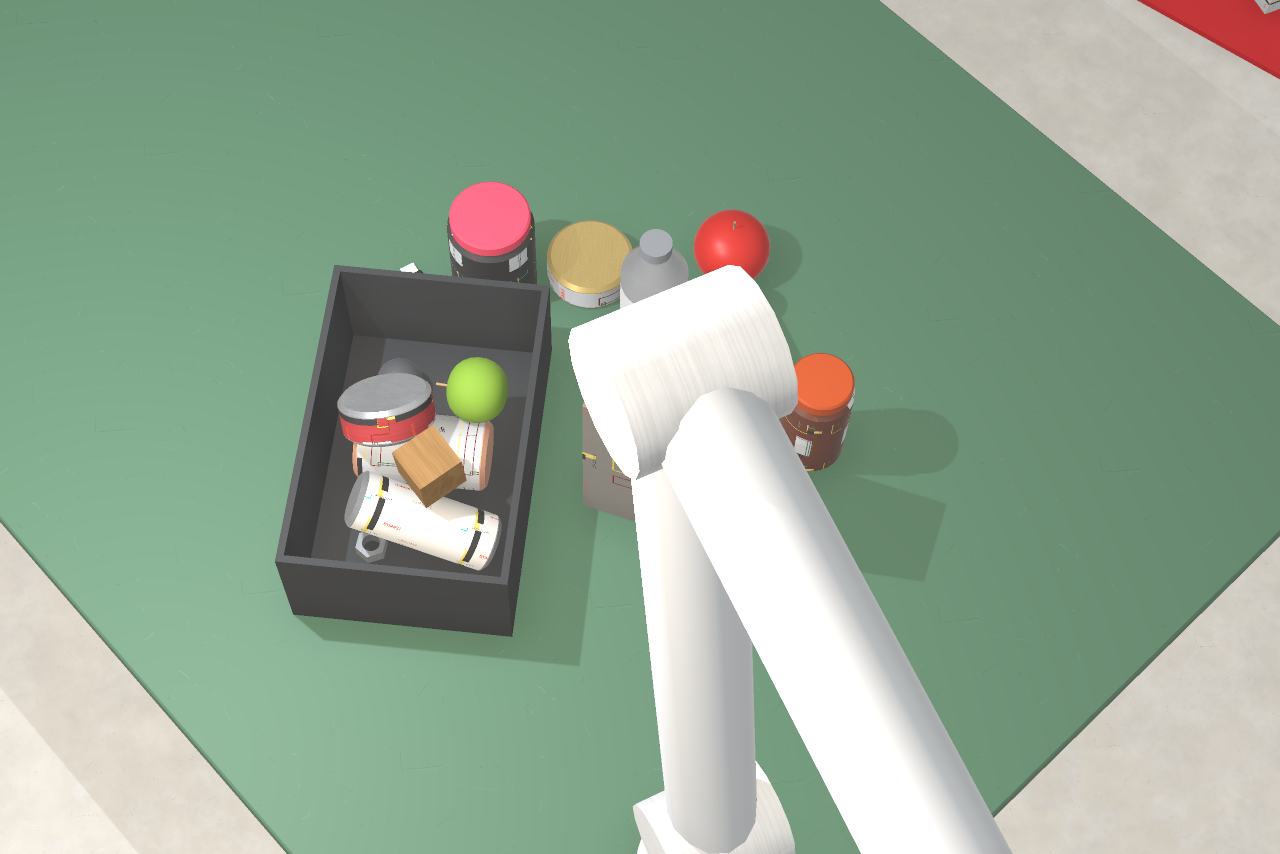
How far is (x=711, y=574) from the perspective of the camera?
124.0cm

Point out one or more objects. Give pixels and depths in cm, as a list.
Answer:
- jar (820, 409): 179.3 cm

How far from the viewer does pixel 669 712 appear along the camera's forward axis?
4.585ft

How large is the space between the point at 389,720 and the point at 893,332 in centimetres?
61.9

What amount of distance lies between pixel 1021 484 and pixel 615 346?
0.90 m

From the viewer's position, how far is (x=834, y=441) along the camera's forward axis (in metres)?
1.85

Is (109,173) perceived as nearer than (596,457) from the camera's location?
No

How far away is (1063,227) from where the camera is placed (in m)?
2.04

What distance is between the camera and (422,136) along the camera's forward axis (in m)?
2.07

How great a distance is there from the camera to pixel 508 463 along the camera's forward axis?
6.224 feet

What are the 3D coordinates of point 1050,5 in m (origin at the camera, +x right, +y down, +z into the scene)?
(0.612, -0.629, 3.002)

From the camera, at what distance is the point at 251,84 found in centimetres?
209.7

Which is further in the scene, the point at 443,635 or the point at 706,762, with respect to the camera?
the point at 443,635

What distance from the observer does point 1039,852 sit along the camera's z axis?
240.7cm

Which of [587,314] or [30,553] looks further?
[587,314]

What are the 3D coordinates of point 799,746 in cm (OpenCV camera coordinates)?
(14.1, 28.2, 177.8)

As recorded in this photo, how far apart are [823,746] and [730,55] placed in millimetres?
1219

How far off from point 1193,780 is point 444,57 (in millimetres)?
1248
